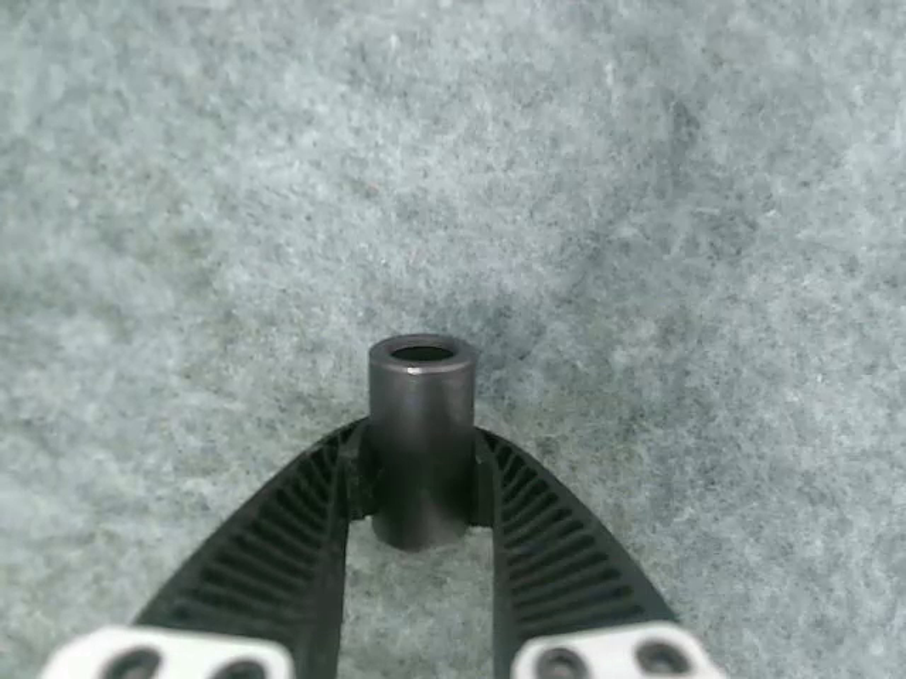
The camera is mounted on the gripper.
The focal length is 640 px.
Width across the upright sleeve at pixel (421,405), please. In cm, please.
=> The upright sleeve at pixel (421,405): about 1.9 centimeters.
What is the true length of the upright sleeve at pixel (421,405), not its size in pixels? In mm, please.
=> That's around 39 millimeters.
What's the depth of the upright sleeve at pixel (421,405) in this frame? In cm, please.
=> About 10.9 centimeters.
